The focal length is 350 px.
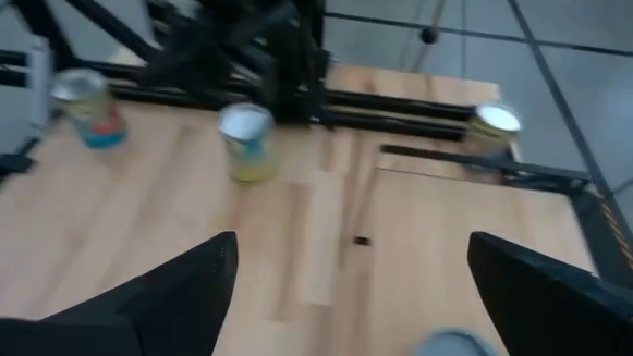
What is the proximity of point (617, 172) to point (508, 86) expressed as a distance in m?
0.746

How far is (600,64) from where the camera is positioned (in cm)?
232.4

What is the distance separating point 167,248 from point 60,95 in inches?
9.87

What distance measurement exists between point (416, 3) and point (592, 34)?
1.319 metres

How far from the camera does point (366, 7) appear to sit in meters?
2.623

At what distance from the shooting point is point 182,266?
0.081 meters

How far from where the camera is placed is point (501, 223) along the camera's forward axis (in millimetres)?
322

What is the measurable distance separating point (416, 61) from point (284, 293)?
6.821 ft

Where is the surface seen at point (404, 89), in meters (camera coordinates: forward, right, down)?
(0.670, 0.168, -0.167)

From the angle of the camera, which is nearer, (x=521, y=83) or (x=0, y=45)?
(x=0, y=45)

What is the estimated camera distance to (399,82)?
684 millimetres

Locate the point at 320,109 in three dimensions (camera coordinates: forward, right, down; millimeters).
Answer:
(589, 8, -113)

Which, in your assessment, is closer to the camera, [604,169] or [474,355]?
[474,355]

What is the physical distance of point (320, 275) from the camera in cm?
43.5

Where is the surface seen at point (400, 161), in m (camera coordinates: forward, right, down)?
(0.559, 0.133, -0.026)

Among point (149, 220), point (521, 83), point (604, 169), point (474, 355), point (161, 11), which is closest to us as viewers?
point (474, 355)

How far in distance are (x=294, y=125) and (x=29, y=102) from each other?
0.403 metres

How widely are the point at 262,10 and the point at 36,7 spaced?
1.127 feet

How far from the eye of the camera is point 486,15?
8.752 ft

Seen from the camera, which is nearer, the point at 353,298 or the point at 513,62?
the point at 353,298

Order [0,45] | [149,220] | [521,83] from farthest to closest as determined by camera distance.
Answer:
[521,83]
[0,45]
[149,220]

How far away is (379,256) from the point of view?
295mm

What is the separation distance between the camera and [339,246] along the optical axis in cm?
46.2
